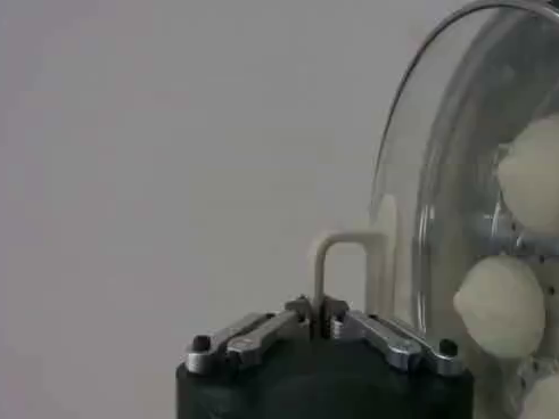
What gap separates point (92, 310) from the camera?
0.570 meters

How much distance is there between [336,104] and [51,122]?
41.6 cm

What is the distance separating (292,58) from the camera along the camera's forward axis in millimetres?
542

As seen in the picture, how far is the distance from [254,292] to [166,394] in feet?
0.654

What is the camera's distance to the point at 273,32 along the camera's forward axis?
1.782ft

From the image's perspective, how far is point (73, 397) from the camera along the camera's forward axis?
1.874 ft

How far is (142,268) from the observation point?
56.2cm

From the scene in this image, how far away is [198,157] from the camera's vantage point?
553mm

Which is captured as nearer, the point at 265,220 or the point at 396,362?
the point at 396,362

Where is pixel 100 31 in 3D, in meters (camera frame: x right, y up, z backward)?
(-0.258, 0.258, -0.559)

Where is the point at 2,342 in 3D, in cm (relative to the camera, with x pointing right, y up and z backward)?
(-41.5, -20.0, -58.1)

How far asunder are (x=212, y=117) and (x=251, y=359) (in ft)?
1.536

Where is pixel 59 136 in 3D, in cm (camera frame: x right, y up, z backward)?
(-32.0, 10.7, -56.5)

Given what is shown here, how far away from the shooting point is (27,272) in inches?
22.81

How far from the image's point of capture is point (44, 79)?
1.854 feet

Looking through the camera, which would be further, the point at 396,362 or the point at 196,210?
the point at 196,210

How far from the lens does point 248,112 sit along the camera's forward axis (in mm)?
548

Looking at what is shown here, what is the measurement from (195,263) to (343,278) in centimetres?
22.0

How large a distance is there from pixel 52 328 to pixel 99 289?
95 mm

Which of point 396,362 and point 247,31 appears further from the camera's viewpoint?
point 247,31

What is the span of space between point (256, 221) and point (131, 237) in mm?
184
